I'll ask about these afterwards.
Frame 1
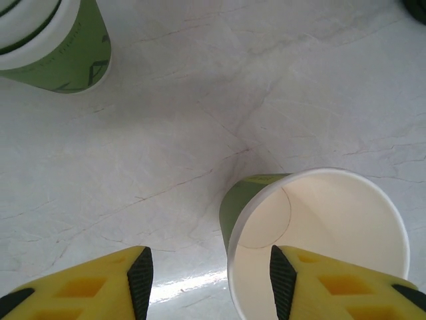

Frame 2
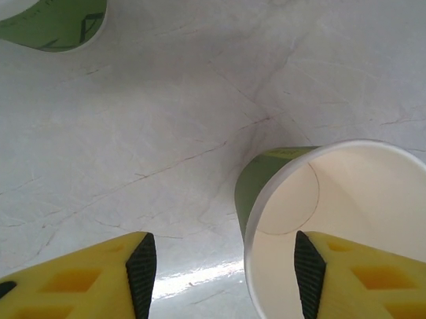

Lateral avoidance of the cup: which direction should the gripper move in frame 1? Left
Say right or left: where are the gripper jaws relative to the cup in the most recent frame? Left
